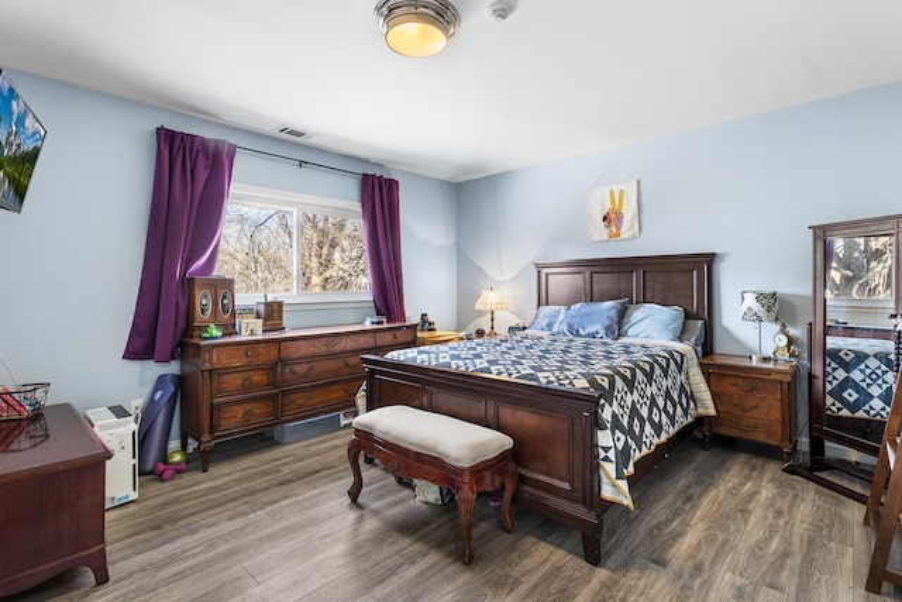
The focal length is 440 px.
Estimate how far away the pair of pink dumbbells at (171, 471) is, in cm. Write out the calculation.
Edge pixels: (153, 471), (185, 470)
Real span ≈ 20.8 cm
Span in pixels = √((185 − 153)² + (471 − 470)²) = 32 px
Distance from the camera = focal length × real span / span in pixels = 440 × 20.8 / 32 = 286.0 cm
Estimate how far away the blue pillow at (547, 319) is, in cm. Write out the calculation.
Edge pixels: (528, 329), (567, 306)
Real span ≈ 42.2 cm
Span in pixels = √((567 − 528)² + (329 − 306)²) = 45 px
Distance from the camera = focal length × real span / span in pixels = 440 × 42.2 / 45 = 412.6 cm
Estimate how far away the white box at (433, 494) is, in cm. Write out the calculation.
Edge pixels: (412, 485), (450, 498)
Real span ≈ 22.8 cm
Span in pixels = √((450 − 412)² + (498 − 485)²) = 40 px
Distance from the camera = focal length × real span / span in pixels = 440 × 22.8 / 40 = 250.8 cm
